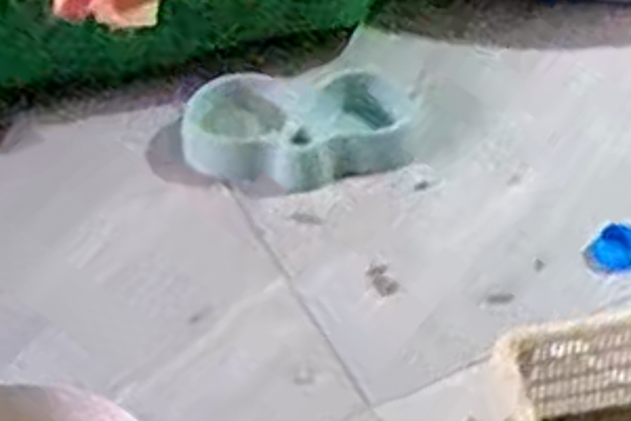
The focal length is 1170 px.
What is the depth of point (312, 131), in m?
1.426
